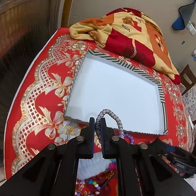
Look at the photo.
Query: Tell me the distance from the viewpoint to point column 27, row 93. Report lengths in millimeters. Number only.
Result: 193
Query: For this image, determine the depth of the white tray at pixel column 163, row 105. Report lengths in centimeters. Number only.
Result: 29.7
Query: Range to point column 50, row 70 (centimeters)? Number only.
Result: 24.1
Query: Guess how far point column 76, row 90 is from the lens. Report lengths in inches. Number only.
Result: 9.3
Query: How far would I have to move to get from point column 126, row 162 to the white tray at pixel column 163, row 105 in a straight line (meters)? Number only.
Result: 0.339
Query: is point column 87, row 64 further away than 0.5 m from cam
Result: no
